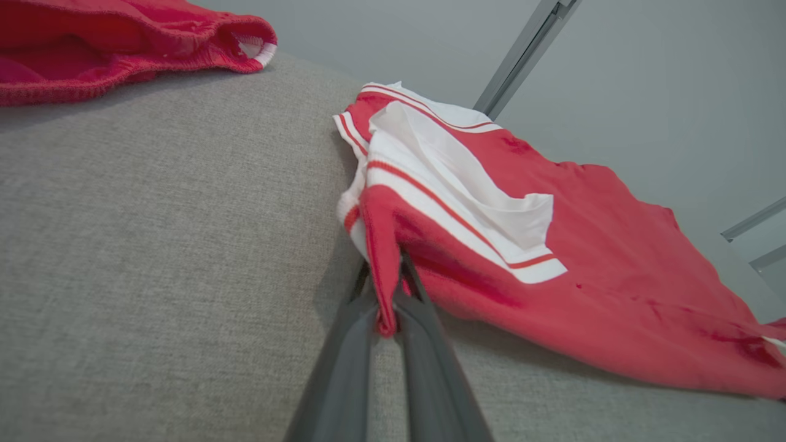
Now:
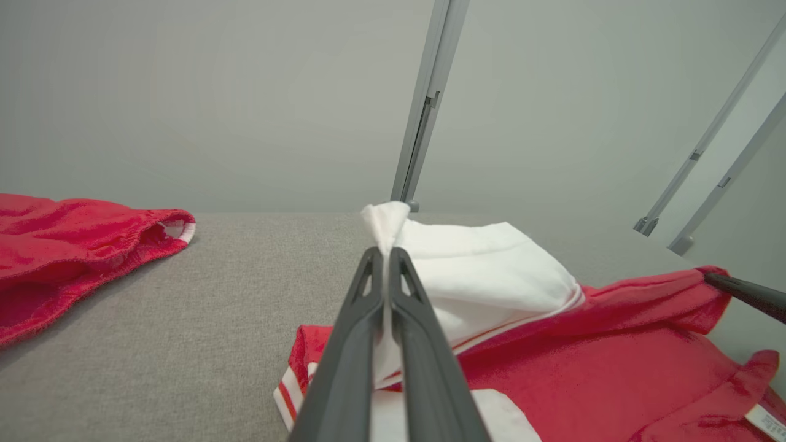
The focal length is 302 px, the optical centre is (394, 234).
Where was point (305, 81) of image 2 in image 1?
out of view
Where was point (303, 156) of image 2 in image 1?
[392, 33]
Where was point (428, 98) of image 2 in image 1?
[559, 5]
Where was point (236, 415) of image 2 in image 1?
[298, 260]
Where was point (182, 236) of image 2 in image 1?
[258, 56]
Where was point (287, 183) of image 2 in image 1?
[364, 63]
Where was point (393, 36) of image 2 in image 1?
out of view
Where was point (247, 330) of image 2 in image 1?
[320, 176]
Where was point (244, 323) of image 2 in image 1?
[317, 167]
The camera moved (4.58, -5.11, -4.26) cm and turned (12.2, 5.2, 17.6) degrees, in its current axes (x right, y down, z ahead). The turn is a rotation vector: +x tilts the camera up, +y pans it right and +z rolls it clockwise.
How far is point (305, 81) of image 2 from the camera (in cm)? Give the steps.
Same point in image 1: out of view, so can't triangulate
Estimated depth ≈ 55.1 cm
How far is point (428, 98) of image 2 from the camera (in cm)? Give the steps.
Same point in image 1: (559, 5)
Lens distortion: too large to triangulate
Estimated depth ≈ 65.5 cm
